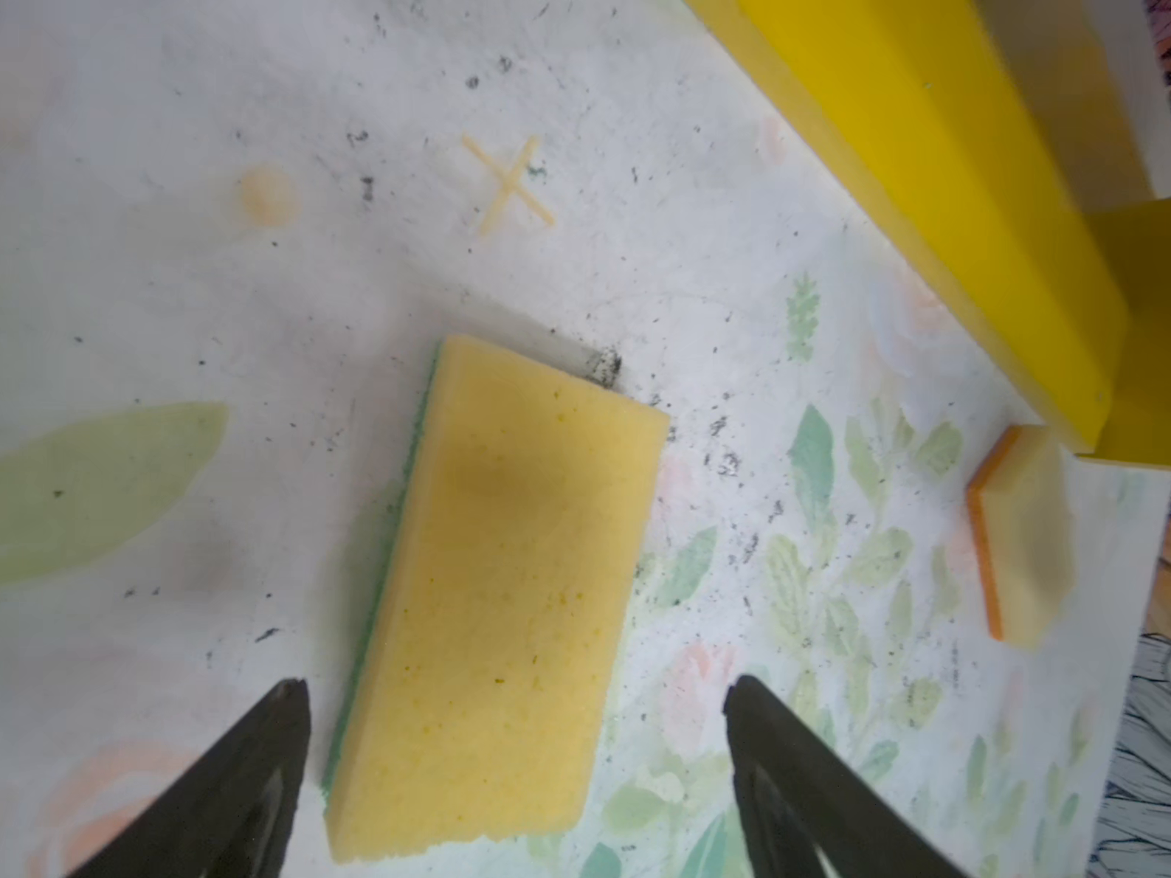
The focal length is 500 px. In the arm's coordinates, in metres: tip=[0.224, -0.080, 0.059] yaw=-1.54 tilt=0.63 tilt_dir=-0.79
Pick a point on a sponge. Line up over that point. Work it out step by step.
Sponge: at (472, 724)
Where the gripper would land: (458, 645)
Error right in the picture ≈ 0.004 m
Error up in the picture ≈ -0.020 m
Picture right, in the arm's axes = (cos(yaw), sin(yaw)) = (cos(-1.54), sin(-1.54)) = (0.031, -1.000)
Picture up, in the arm's axes = (-sin(yaw), cos(yaw)) = (1.000, 0.031)
Move = error right × picture right + error up × picture up = 0.004 × (0.031, -1.000) + (-0.020) × (1.000, 0.031) = (-0.020, -0.005) m
New position = tip + move = (0.224, -0.080) + (-0.020, -0.005) = (0.204, -0.085) m
Length of the move = √((-0.020)² + (-0.005)²) = 0.021 m
Lined up before moving (within 0.02 m)? 0.021 ≥ 0.02, so no
